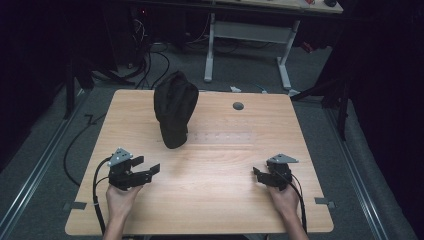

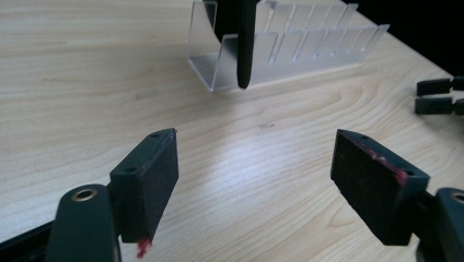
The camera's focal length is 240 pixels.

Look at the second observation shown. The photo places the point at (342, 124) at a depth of 33.4 cm.
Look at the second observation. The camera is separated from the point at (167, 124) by 25.9 cm.
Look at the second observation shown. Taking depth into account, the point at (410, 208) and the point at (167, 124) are 22.8 cm apart.
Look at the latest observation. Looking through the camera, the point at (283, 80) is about 36.4 cm away.
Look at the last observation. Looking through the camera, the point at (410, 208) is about 7.0 cm away.
